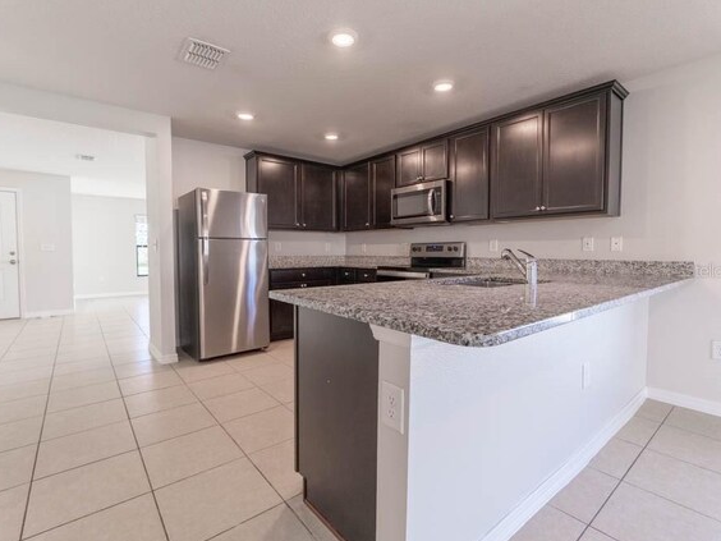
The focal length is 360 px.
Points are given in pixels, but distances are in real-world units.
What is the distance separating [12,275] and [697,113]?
830 centimetres

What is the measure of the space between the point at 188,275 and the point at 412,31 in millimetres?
2904

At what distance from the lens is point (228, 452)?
6.31 feet

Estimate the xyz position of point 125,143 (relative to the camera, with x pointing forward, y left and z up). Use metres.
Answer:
(4.23, 2.80, 1.51)

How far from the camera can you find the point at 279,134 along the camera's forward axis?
3.79 m

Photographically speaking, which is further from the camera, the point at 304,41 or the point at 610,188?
the point at 610,188

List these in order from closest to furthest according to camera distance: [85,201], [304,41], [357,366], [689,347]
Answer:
[357,366] < [304,41] < [689,347] < [85,201]

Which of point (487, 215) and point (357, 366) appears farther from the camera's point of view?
point (487, 215)

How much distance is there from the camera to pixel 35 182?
5588mm

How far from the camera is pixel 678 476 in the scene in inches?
69.2

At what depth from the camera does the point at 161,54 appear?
221 centimetres

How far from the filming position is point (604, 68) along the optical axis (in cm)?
244

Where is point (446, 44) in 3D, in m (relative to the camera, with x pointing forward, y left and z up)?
(2.15, -0.51, 1.35)

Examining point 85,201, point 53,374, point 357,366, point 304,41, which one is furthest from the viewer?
point 85,201

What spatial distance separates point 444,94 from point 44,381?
4025 mm

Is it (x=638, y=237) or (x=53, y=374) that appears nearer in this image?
(x=638, y=237)

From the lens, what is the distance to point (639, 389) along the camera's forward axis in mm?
2614

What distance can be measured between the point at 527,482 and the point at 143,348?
3957mm

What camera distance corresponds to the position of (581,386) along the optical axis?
1.82 metres

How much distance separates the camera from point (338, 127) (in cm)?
357

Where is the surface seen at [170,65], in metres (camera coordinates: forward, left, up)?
(2.36, 1.26, 1.36)

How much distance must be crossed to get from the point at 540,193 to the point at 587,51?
0.95 meters

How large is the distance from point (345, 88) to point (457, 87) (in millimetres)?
840
